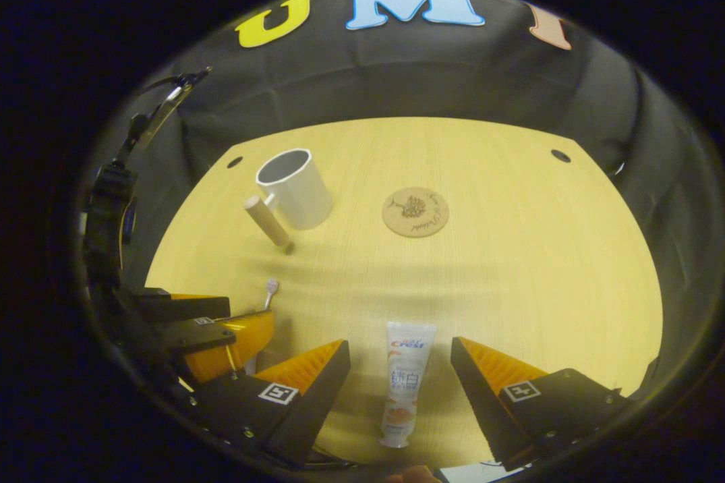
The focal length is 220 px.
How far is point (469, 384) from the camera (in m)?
0.107
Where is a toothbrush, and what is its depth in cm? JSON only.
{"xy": [270, 282], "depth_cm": 23.6}
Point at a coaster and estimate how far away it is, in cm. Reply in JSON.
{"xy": [415, 205], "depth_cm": 29.3}
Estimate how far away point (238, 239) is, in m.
0.292
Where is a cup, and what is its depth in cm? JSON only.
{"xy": [288, 180], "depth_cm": 19.9}
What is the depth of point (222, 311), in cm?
16.8
